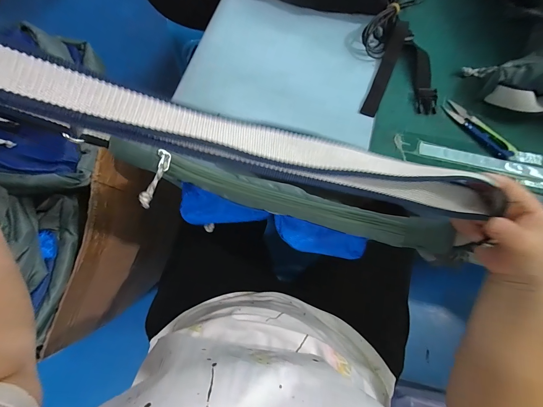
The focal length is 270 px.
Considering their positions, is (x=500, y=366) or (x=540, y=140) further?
(x=540, y=140)

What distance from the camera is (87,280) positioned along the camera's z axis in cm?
55.1

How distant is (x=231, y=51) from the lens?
0.469 m

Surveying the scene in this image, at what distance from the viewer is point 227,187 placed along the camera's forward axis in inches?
13.84

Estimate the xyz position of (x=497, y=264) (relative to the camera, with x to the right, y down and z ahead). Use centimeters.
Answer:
(24.4, 6.6, 29.3)

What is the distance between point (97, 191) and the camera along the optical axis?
1.826ft

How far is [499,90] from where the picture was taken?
39.0 cm

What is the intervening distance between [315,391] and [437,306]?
0.866 metres

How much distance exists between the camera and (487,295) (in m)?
0.307

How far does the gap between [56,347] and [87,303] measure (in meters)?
0.089

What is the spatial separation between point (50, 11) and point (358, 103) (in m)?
1.999

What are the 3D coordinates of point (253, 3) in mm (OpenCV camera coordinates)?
(-34, -370, 500)

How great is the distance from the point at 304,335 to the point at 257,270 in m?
0.268

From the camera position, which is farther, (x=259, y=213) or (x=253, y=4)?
(x=253, y=4)

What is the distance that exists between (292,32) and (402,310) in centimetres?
55.5

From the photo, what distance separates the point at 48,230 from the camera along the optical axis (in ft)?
1.721

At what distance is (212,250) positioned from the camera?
0.611 metres

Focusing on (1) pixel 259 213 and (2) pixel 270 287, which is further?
(2) pixel 270 287

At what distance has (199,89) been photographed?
1.469 feet

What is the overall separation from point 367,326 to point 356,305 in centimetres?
4.3

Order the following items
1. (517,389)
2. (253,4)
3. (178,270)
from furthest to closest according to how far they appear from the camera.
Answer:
(178,270)
(253,4)
(517,389)

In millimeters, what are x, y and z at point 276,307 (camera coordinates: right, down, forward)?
(8, 166, 431)

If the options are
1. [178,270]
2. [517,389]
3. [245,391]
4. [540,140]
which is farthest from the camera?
[178,270]
